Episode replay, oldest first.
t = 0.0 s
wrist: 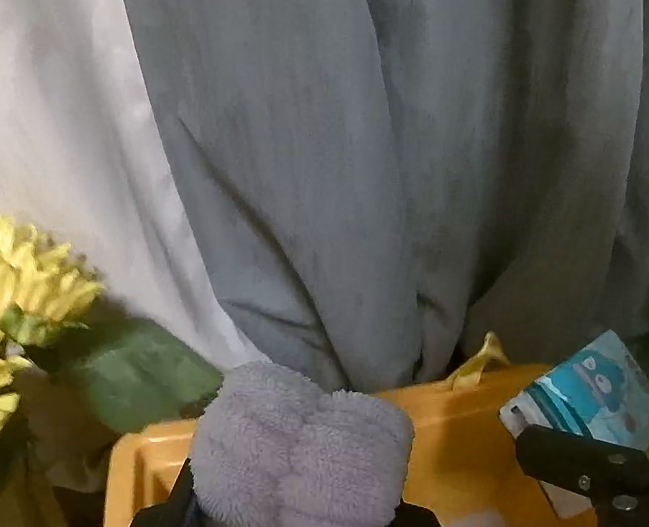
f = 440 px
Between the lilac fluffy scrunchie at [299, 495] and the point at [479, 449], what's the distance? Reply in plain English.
Straight line: 0.228 metres.
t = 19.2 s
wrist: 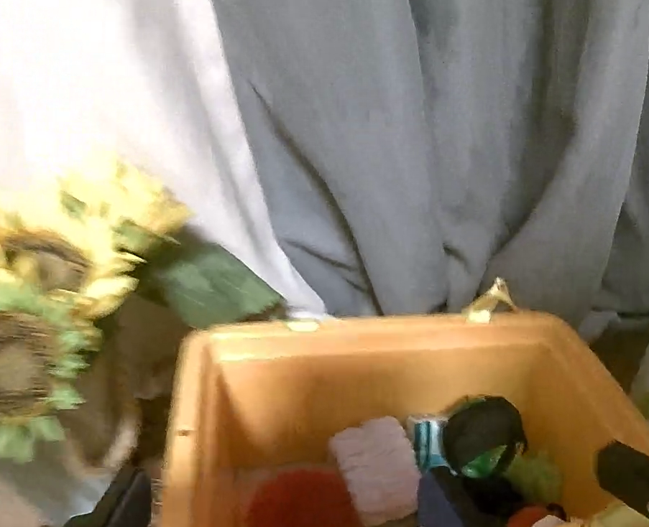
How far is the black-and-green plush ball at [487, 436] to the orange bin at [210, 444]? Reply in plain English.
Somewhere around 0.181 metres.
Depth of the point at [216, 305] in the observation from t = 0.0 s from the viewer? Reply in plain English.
I'd estimate 0.363 metres.
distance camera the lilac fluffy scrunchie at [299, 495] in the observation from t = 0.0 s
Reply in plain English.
It's 0.087 metres away.
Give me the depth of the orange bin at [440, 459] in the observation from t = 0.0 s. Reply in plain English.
About 0.261 metres.
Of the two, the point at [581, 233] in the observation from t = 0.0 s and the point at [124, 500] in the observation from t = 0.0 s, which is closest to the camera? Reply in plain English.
The point at [124, 500] in the observation from t = 0.0 s is the nearer one.
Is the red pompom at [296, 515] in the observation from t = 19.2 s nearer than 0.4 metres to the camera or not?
yes
